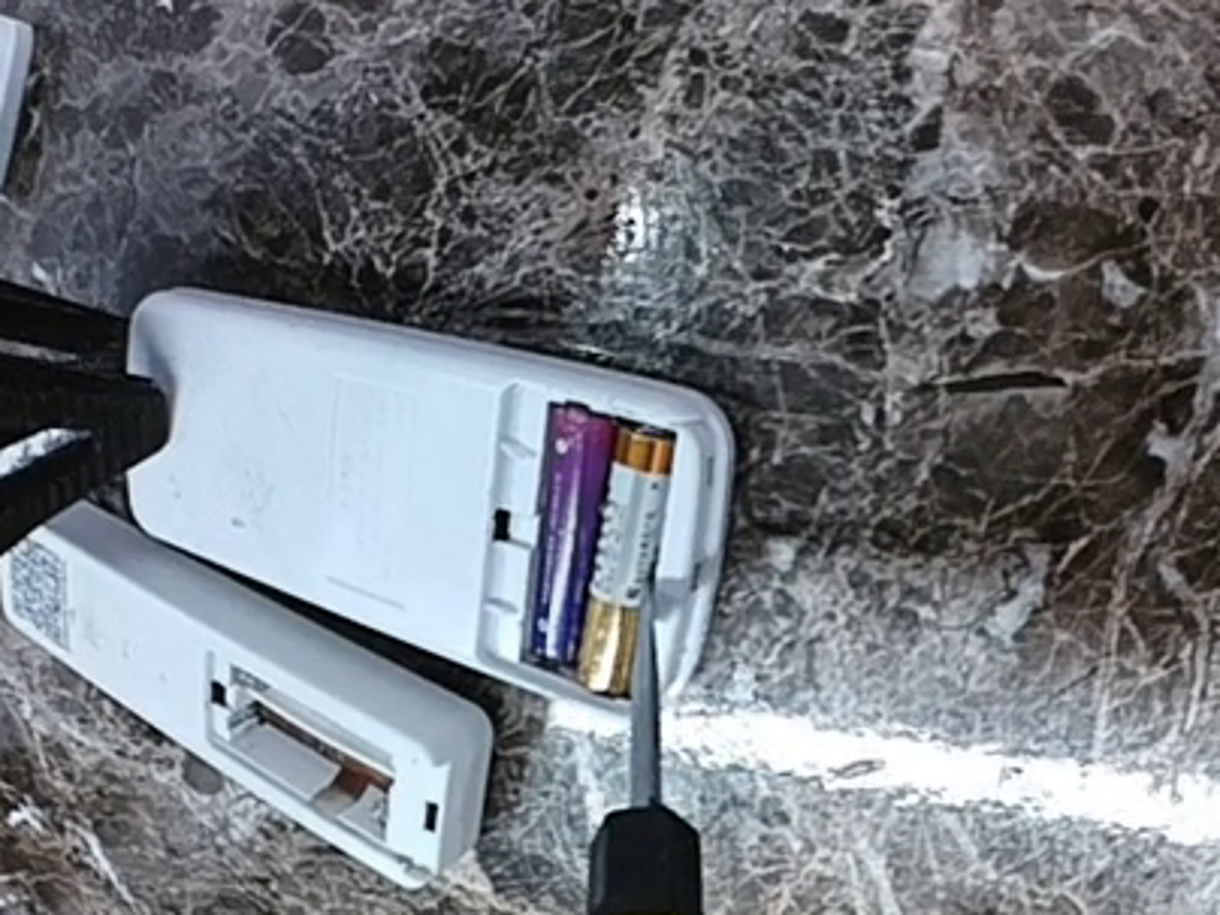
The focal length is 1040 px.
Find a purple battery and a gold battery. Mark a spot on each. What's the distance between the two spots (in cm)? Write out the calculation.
Purple battery: at (581, 439), depth ≈ 15.4 cm
Gold battery: at (641, 475), depth ≈ 15.3 cm
Offset across the image ≈ 1.1 cm
Depth offset = 15.4 - 15.3 = 0.1 cm
Straight-line distance = √(offset across the image² + depth offset²) = √(1.1² + 0.1²) = 1.1 cm
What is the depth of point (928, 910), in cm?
16.5
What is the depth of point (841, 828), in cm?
16.9
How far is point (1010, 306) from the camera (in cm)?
13.5
